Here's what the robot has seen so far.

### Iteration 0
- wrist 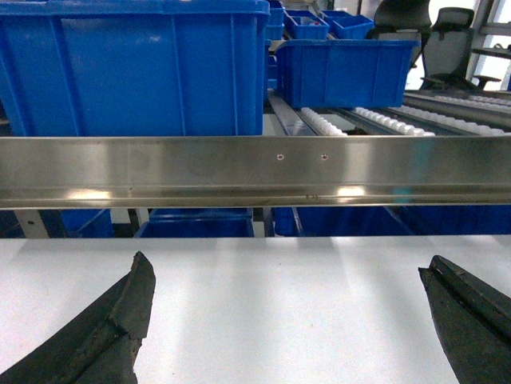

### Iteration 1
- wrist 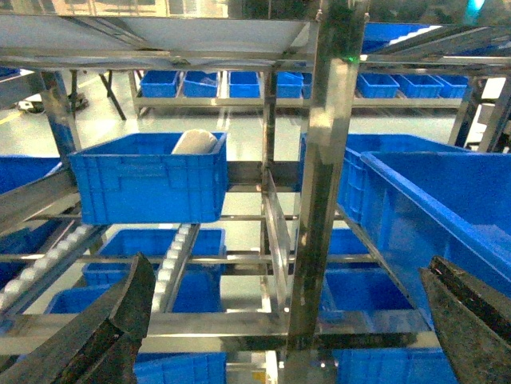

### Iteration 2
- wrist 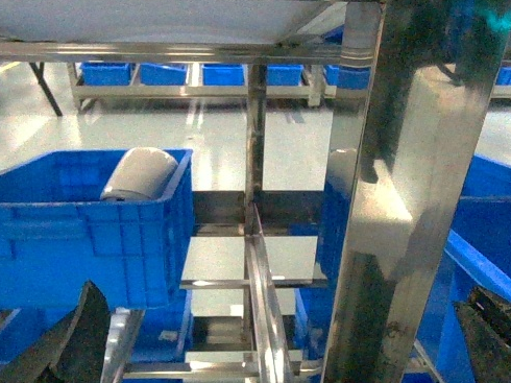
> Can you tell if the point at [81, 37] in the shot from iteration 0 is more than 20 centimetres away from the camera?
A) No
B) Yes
B
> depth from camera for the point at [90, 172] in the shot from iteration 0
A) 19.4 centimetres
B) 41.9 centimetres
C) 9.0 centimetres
B
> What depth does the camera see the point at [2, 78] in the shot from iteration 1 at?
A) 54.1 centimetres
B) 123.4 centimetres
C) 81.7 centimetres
C
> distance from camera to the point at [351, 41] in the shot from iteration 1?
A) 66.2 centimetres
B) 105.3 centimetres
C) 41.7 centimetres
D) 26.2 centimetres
D
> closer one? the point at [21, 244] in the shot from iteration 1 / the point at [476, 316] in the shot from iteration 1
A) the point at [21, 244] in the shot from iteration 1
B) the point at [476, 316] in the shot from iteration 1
B
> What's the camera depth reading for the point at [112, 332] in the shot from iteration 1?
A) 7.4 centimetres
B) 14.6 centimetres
A
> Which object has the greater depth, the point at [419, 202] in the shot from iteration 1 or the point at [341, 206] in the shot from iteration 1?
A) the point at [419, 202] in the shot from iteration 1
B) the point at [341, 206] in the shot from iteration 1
B
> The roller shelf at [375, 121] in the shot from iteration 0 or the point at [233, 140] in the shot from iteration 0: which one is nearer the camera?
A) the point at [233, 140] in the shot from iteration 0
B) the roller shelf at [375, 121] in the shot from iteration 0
A
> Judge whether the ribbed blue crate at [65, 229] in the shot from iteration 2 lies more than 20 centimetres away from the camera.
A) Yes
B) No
A
